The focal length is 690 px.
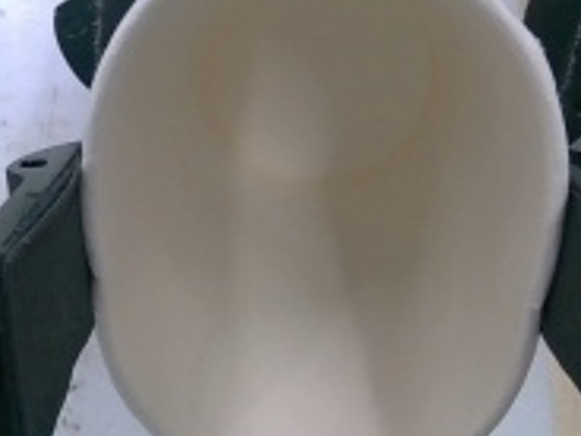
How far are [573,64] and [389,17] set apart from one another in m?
0.04

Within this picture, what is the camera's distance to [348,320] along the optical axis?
11.3 centimetres

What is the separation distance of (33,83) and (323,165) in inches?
5.95

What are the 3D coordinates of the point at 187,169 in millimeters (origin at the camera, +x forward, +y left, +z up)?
(109, 17, 8)

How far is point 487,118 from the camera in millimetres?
96

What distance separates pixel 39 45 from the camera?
24.0 cm

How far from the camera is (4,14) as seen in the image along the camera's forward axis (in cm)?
24.3

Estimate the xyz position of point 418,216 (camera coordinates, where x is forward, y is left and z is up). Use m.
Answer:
(0.114, -0.021, 0.000)

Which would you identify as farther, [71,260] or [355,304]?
[355,304]

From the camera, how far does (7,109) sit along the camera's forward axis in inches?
9.13

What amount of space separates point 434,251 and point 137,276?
4.5 centimetres

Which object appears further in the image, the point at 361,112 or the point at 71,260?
the point at 361,112

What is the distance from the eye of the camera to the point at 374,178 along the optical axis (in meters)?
0.12

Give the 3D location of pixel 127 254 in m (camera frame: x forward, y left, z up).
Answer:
(0.096, 0.023, -0.005)

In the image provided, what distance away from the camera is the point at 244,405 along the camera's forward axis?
0.335 ft

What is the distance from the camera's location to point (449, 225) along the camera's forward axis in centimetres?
10.5

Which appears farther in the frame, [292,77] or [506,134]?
[292,77]

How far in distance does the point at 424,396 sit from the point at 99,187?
5.5cm

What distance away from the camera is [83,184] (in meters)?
0.09

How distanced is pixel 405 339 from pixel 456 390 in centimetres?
1.1

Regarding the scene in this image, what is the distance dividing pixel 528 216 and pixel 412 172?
0.03 m
